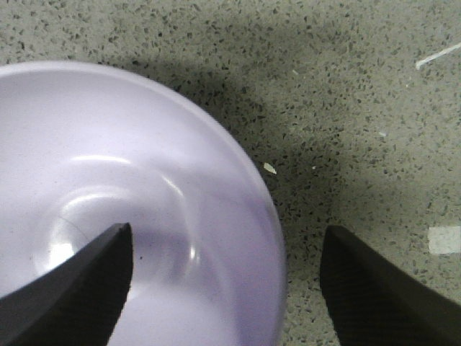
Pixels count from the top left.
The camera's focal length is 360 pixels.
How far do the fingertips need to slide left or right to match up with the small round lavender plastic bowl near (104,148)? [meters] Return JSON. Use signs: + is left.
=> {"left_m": 0.051}
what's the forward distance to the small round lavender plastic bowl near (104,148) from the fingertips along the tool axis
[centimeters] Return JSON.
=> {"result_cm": 3.7}
